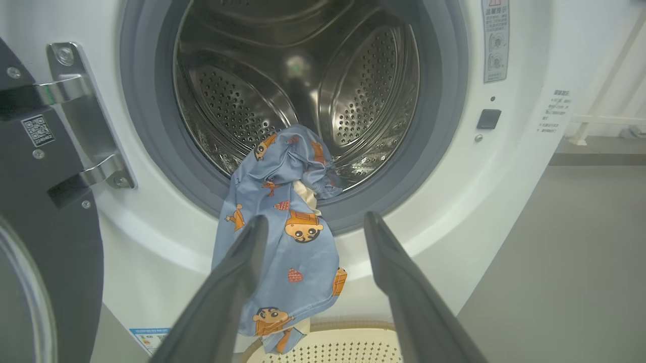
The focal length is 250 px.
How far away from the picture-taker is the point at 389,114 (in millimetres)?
622

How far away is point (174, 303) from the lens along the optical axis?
0.355m

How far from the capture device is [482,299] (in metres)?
0.602

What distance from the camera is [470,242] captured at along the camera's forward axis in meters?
0.357

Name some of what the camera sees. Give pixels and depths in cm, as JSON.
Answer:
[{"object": "door hinge", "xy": [85, 115], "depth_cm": 21.0}]

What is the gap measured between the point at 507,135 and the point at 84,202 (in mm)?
436

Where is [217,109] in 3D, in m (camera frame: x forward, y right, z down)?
(0.592, -0.254, -0.205)

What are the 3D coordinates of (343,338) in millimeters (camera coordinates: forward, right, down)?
(416, 35, 246)

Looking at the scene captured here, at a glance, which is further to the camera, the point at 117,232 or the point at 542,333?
the point at 542,333

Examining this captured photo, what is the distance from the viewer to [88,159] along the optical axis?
0.714ft

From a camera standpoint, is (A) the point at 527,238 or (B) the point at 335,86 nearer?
(B) the point at 335,86

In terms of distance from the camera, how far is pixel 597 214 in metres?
0.909

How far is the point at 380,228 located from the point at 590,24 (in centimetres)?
31.0

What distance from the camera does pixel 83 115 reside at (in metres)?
0.209

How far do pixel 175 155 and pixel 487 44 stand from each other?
1.081ft

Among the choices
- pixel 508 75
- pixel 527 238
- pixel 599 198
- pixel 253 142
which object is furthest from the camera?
pixel 599 198

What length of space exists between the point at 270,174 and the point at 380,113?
399 mm

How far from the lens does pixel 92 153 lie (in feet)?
0.733
